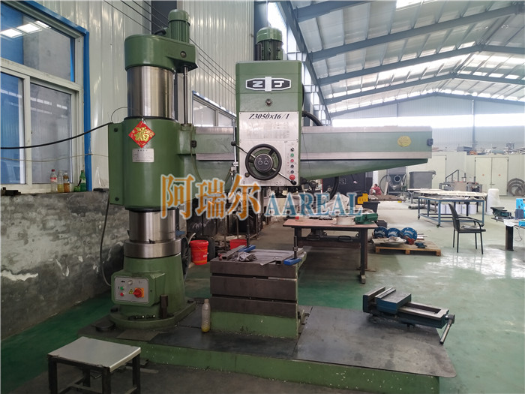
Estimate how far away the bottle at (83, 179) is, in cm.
386.7
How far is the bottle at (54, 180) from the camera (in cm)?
348.3
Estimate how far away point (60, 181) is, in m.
3.53
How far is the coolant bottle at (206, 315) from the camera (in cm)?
271.0
